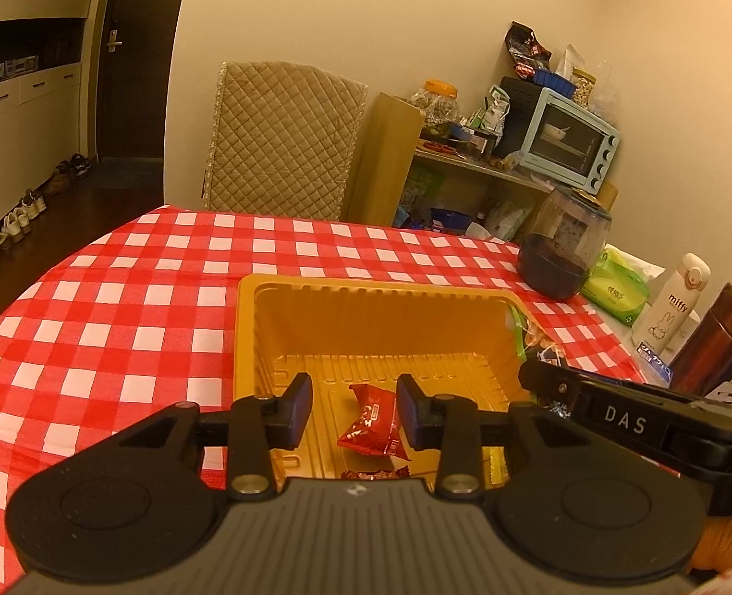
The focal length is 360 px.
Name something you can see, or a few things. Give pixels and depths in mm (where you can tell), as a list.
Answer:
- brown flask (715, 340)
- yellow plastic tray (250, 326): 233 mm
- white miffy bottle (673, 303)
- red snack packet (372, 425): 238 mm

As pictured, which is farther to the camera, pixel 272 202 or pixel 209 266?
pixel 272 202

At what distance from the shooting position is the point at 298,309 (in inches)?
11.52

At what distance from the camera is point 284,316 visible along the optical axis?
292mm

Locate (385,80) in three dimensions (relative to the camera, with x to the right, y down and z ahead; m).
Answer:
(0.073, -0.761, 1.092)

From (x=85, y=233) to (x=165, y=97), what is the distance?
1.305 metres

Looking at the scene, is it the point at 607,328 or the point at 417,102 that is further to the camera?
the point at 417,102

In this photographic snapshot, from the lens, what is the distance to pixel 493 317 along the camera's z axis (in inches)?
13.95

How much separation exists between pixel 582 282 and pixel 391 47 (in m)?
1.027

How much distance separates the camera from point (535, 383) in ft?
0.635

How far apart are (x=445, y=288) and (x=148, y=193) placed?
2360 mm

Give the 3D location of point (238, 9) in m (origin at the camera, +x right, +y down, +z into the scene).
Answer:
(-0.407, -0.938, 0.828)

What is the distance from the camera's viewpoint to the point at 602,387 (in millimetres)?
124

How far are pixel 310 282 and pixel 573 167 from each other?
4.233 ft

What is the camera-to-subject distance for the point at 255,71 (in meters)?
0.811

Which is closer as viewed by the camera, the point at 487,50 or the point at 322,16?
the point at 322,16

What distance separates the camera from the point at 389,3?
0.921m

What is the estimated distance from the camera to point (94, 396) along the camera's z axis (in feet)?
0.688
